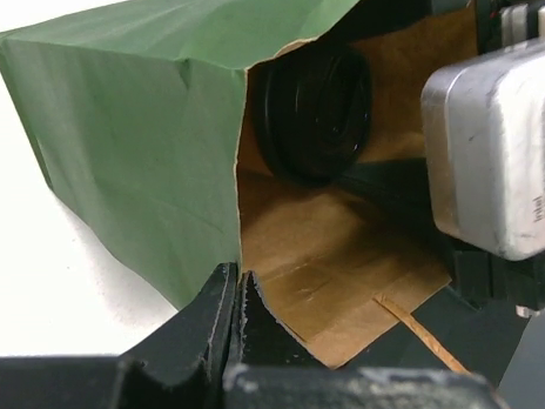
[request] Which of point x=497, y=58 and point x=174, y=45 is at the front, depth-wise?
[reply] point x=497, y=58
[request] Please report the distance between the lens and the paper bag at x=126, y=126.
[reply] ~0.163 m
[request] Work out how far point x=342, y=355 is from the paper bag at x=126, y=126.
[reply] ~0.114 m
[request] If I drew a straight line from point x=385, y=239 to point x=497, y=58, how long would it be?
[reply] ~0.138 m
[request] What distance is point x=145, y=297 from the camera at?
[reply] ~0.336 m
[request] Estimate the camera's range to point x=138, y=99.
[reply] ~0.149 m
